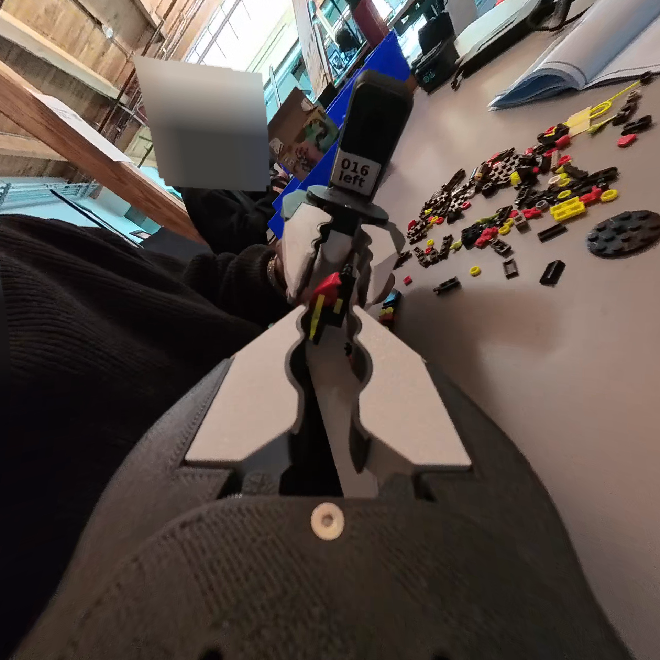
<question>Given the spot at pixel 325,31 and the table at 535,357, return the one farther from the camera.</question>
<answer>The spot at pixel 325,31.</answer>
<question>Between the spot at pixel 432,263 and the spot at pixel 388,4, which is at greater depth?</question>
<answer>The spot at pixel 388,4.</answer>
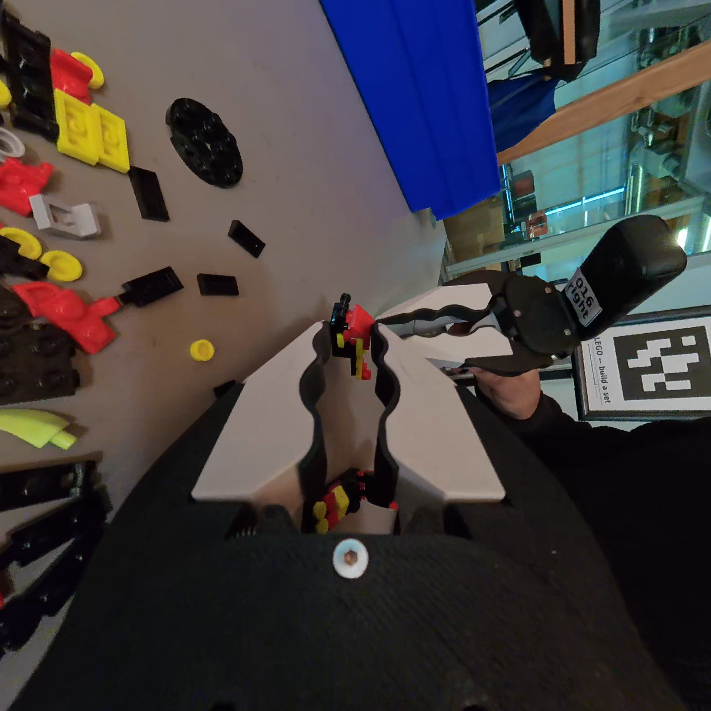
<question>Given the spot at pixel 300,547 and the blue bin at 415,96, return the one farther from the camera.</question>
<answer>The blue bin at 415,96.</answer>
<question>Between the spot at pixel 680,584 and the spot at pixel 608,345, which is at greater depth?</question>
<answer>The spot at pixel 608,345.</answer>
